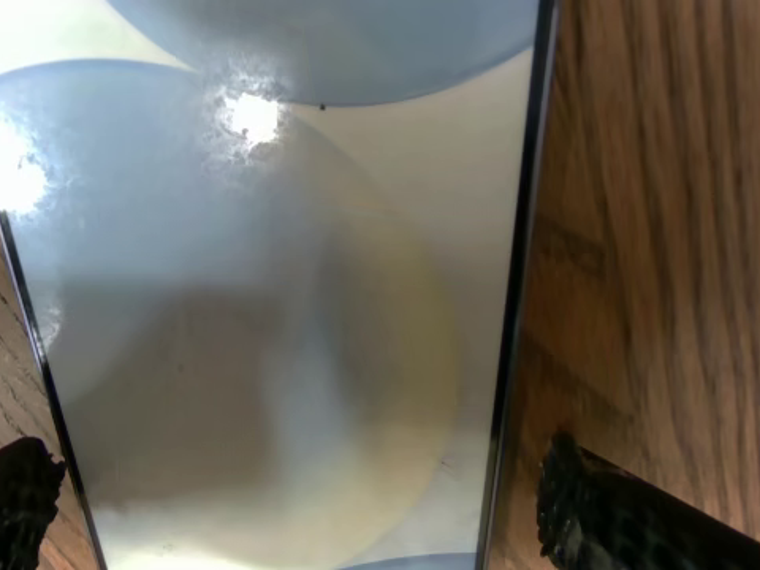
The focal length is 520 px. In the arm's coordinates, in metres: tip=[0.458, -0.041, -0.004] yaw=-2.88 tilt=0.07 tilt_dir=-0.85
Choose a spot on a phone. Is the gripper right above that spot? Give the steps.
Phone: pixel (258, 157)
Going straight down, the gripper lands at: (298, 467)
Offset right in the picture: about -0.006 m
Offset up in the picture: about 0.056 m
Picture right, in the arm's axes = (cos(yaw), sin(yaw)) = (cos(-2.88), sin(-2.88)) = (-0.966, -0.259)
Picture up, in the arm's axes = (-sin(yaw), cos(yaw)) = (0.259, -0.966)
Move = offset right * picture right + offset up * picture up = -0.006 * (-0.966, -0.259) + 0.056 * (0.259, -0.966) = (0.020, -0.053) m
New position = tip + move = (0.458, -0.041) + (0.020, -0.053) = (0.478, -0.094) m
Length of the move = sqrt(0.020^2 + (-0.053)^2) = 0.057 m
Lined up (within 0.02 m)? 0.057 >= 0.02, so no
